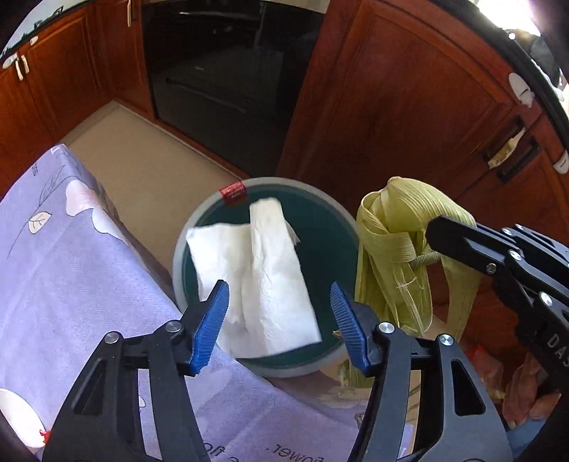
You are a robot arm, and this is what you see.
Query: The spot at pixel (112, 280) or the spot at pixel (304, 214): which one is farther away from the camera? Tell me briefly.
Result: The spot at pixel (304, 214), by depth.
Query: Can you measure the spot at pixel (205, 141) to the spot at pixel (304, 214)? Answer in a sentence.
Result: The distance is about 54.8 cm.
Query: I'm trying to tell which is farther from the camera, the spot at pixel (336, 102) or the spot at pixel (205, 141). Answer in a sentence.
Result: The spot at pixel (205, 141) lies farther out.
